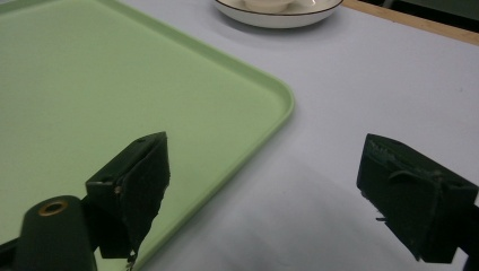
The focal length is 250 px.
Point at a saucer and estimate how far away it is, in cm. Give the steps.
Pixel: (288, 19)
Endpoints: (225, 14), (330, 14)
Apparent size = 330 - 225 = 105 px
True size ≈ 12.4 cm
Distance = focal length × true size / apparent size = 250 × 12.4 / 105 = 29.5 cm
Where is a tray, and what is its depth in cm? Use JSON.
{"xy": [110, 79], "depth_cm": 23.1}
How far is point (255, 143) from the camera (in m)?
0.179
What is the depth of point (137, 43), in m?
0.273
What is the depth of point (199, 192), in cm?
15.9
